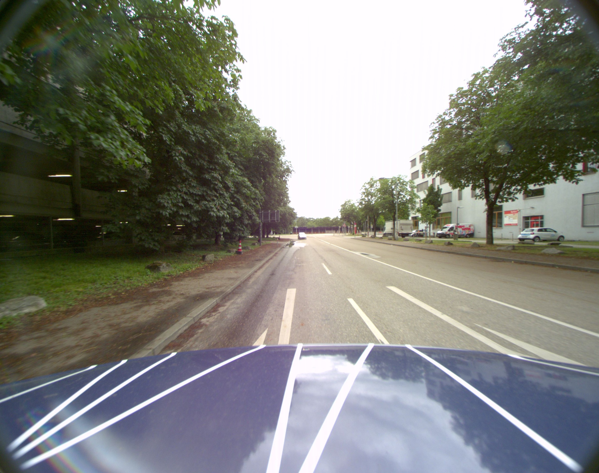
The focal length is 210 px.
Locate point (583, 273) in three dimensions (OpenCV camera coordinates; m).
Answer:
(10.12, 1.23, 7.53)

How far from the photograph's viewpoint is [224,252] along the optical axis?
15.6 meters

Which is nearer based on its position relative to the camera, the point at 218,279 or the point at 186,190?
the point at 218,279

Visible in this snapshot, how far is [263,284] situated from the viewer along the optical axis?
279 inches

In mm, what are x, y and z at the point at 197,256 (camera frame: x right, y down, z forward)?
(-5942, 1034, 12143)

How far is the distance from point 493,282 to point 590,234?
27.4 meters

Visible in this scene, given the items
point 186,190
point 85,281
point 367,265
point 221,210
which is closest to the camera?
point 85,281

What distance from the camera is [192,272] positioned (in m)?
8.24

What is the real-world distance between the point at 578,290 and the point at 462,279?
8.29 ft

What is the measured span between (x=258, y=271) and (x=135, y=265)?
4771 millimetres

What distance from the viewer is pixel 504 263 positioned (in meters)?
10.4

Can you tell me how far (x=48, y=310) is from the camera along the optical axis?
13.5 feet

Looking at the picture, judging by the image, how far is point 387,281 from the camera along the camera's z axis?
7.36 m

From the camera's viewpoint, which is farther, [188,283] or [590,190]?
[590,190]

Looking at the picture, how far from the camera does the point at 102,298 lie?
491 cm

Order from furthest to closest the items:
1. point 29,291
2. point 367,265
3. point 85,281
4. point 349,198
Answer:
point 349,198 → point 367,265 → point 85,281 → point 29,291

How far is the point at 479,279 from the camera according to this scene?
7382 millimetres

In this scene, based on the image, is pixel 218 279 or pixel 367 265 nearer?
pixel 218 279

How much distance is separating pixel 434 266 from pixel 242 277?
900cm

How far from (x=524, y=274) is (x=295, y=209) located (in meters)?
37.3

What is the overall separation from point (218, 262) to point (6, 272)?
258 inches

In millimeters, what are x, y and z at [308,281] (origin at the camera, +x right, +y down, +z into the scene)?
(279, 1549, 7679)

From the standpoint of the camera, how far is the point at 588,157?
35.3ft
